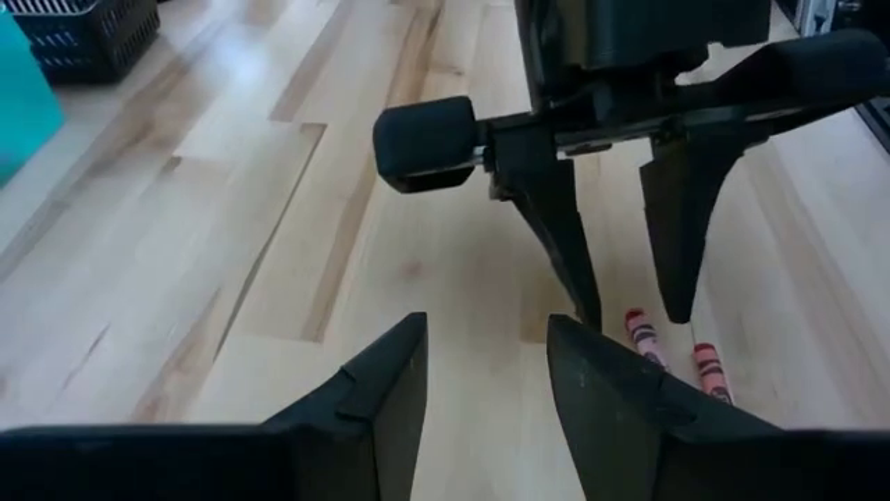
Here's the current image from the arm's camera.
Judging by eye, the pink-red crayon at pixel 641,331 is 7.8 inches from the camera.
To center on the pink-red crayon at pixel 641,331, the arm must translate right.
